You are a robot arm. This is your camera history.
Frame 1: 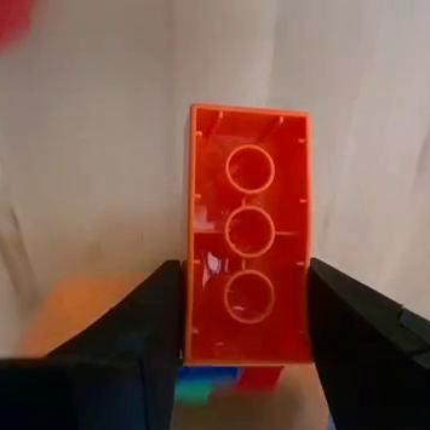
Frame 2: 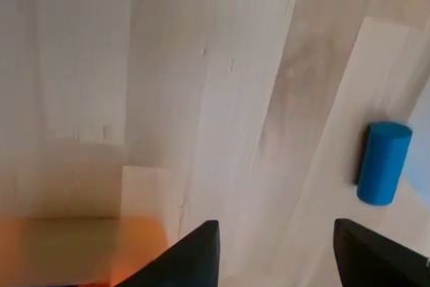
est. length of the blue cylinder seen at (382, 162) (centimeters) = 6.6
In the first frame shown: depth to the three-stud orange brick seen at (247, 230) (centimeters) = 9.9
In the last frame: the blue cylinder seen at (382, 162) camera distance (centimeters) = 24.5
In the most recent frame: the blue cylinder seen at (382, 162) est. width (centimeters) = 3.2
